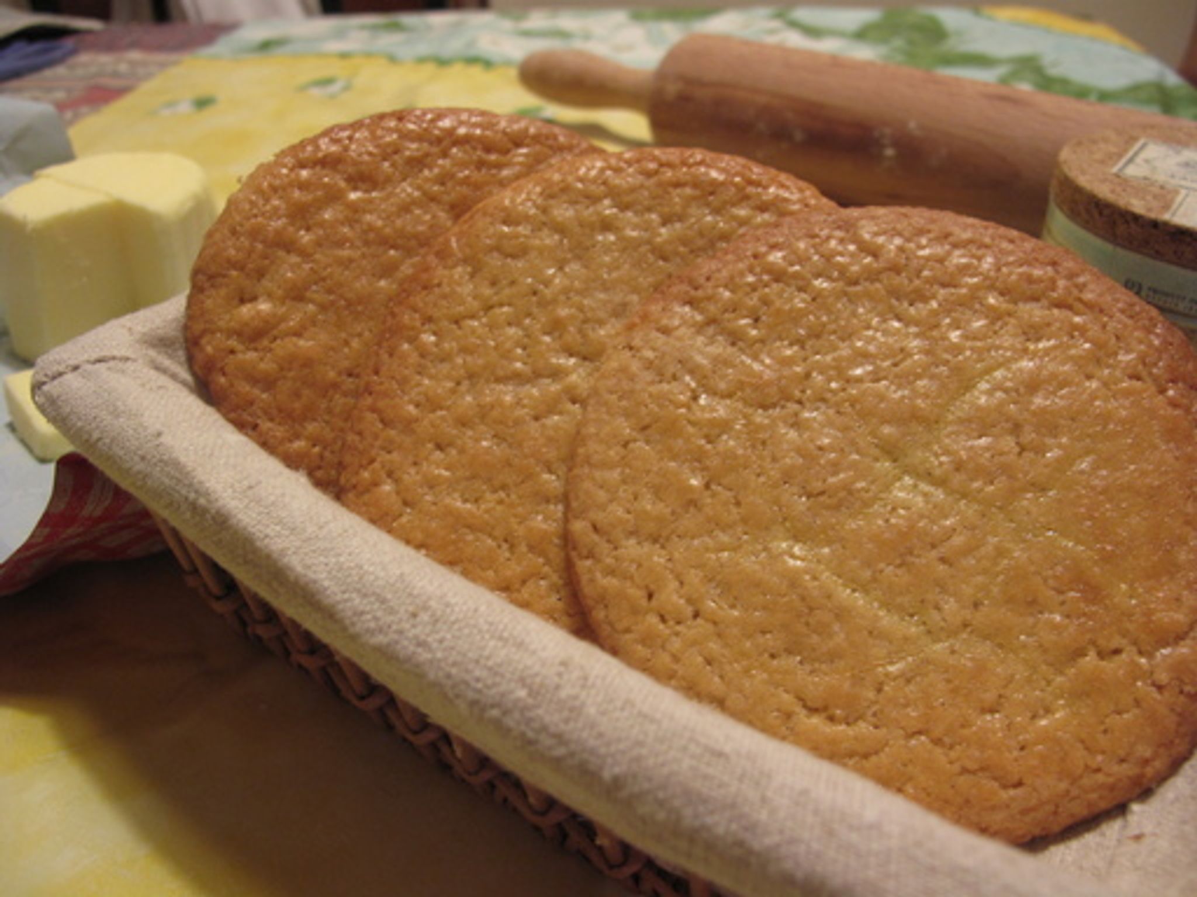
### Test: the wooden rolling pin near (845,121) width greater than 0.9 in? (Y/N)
Y

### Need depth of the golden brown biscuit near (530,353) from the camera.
40.0 cm

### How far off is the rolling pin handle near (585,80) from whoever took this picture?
66.2 cm

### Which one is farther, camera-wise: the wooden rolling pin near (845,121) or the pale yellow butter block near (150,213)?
the wooden rolling pin

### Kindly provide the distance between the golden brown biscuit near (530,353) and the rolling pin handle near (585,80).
29.7 cm

